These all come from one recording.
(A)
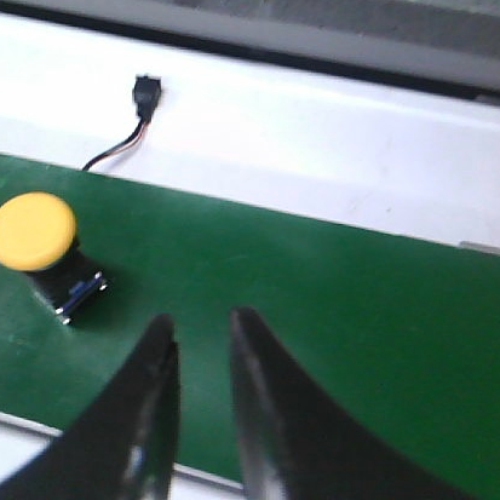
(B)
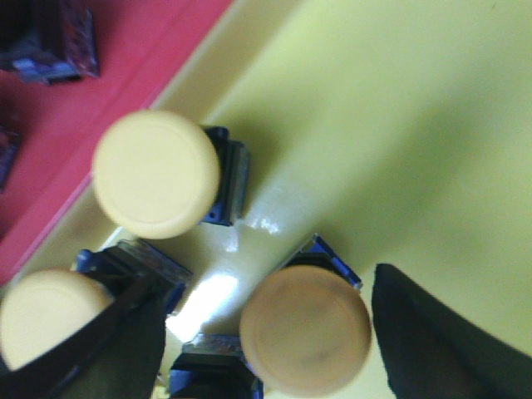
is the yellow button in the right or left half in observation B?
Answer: Left.
